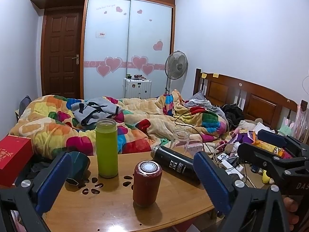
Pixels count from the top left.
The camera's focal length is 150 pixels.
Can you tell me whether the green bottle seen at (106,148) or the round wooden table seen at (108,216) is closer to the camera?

The round wooden table.

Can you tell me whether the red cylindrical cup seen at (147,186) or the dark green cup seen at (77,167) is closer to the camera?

The red cylindrical cup.

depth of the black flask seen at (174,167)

About 45.0 cm from the camera.

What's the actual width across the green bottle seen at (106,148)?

Somewhere near 6.3 cm.

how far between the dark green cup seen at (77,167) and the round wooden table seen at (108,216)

About 17.0 cm apart.

